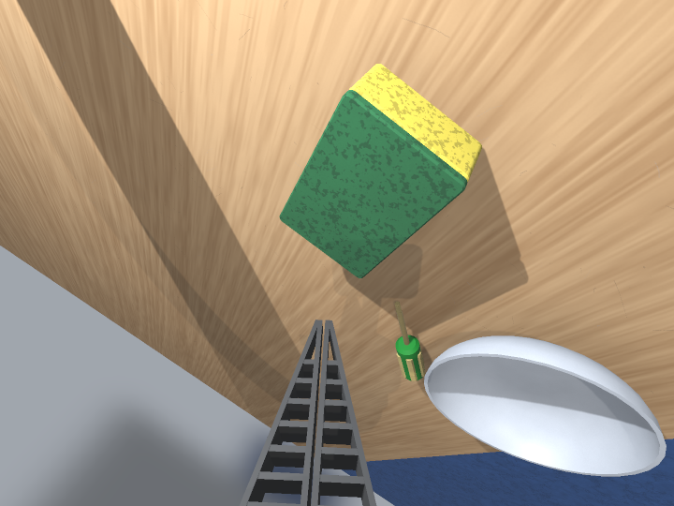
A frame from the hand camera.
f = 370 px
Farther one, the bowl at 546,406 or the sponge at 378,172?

the bowl

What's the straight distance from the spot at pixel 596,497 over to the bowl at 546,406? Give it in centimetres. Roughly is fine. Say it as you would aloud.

two hundred thirty-two centimetres

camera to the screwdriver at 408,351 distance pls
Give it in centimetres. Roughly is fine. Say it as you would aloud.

thirty-three centimetres

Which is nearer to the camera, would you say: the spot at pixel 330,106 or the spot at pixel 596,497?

the spot at pixel 330,106

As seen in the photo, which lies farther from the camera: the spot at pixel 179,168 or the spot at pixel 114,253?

the spot at pixel 114,253

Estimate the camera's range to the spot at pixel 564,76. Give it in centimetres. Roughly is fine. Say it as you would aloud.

sixteen centimetres

